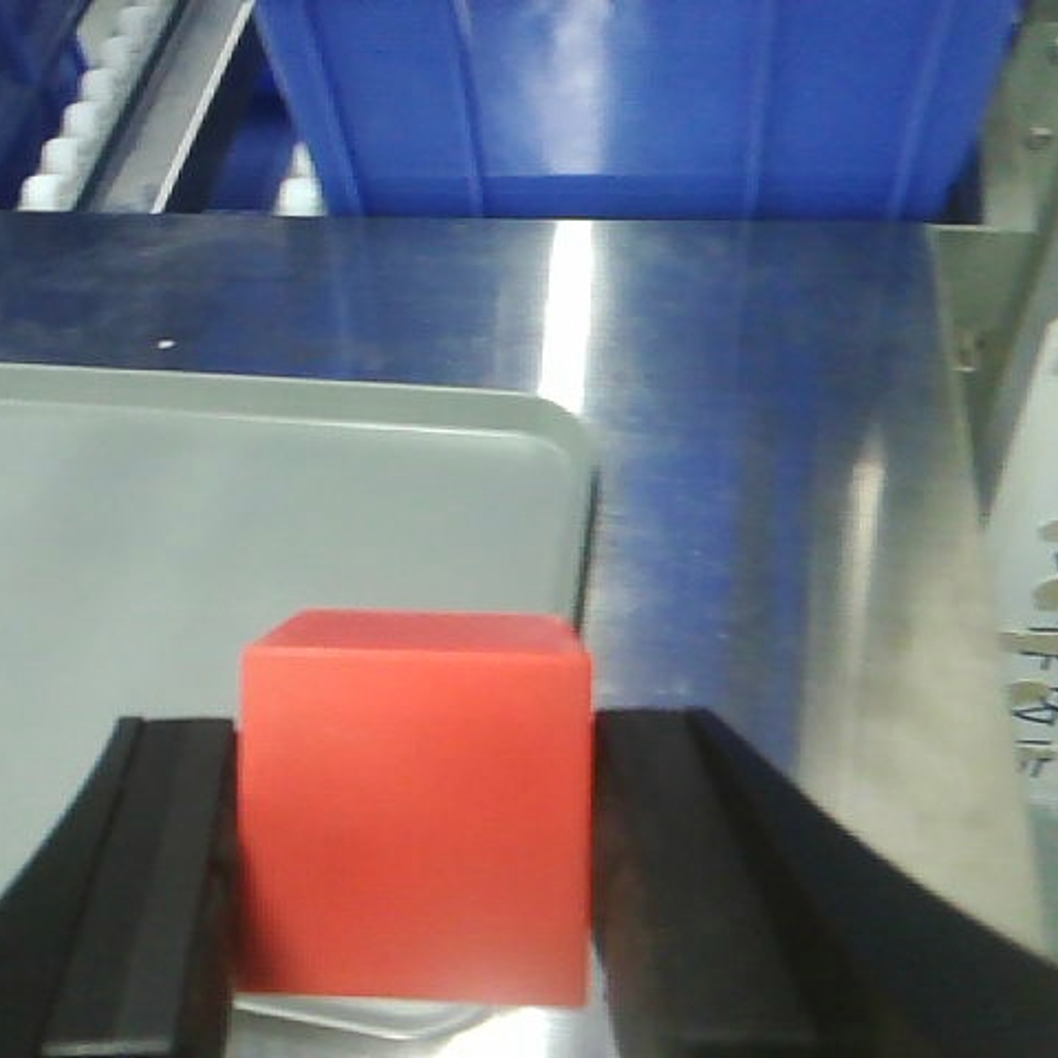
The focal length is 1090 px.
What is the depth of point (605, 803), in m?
0.106
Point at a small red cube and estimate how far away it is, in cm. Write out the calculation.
Position in the image: (417, 796)
Edge pixels: (237, 802), (589, 811)
Span in pixels = sqrt((589 - 237)**2 + (811 - 802)**2) = 352 px
True span ~ 3.3 cm
Distance from the camera = focal length * true span / span in pixels = 1090 * 3.3 / 352 = 10.2 cm
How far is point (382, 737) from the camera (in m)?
0.103
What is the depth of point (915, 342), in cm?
45.4
